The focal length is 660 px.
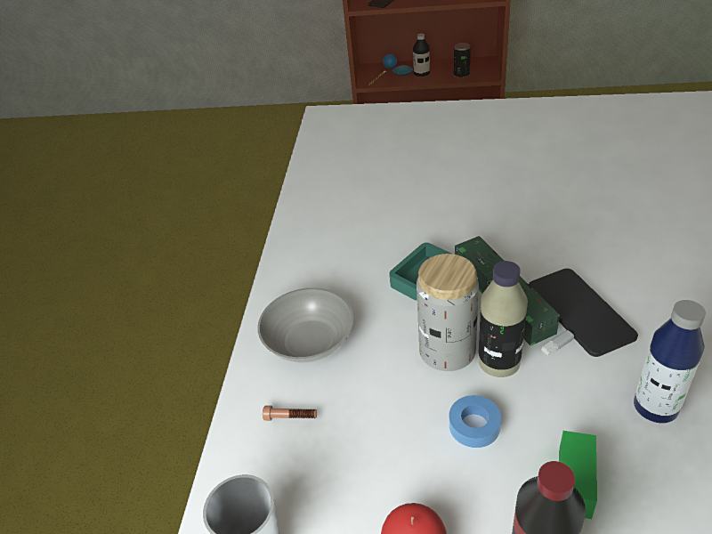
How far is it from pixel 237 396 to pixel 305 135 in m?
0.637

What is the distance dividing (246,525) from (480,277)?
1.502ft

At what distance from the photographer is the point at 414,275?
988 mm

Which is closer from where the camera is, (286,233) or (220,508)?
(220,508)

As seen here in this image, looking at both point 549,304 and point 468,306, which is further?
point 549,304

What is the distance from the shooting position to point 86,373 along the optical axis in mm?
2145

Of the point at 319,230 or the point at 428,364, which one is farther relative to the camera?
the point at 319,230

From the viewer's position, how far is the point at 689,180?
1102 millimetres

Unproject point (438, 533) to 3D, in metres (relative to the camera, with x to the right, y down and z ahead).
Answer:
(0.080, 0.259, 0.643)

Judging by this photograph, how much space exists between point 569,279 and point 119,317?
1794 millimetres

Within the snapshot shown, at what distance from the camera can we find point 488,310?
30.42 inches

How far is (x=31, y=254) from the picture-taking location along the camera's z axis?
2.638 metres

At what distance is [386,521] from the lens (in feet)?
2.165

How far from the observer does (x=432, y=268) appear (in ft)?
2.582

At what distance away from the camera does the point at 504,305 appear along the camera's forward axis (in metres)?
0.760

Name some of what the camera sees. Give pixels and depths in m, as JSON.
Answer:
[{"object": "plug", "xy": [558, 343], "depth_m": 0.856}, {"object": "bowl", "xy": [305, 325], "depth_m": 0.931}, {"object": "bottle", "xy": [671, 363], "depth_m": 0.702}]

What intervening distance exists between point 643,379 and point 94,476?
1599 millimetres

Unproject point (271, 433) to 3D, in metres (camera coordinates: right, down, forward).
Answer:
(-0.103, 0.204, 0.807)
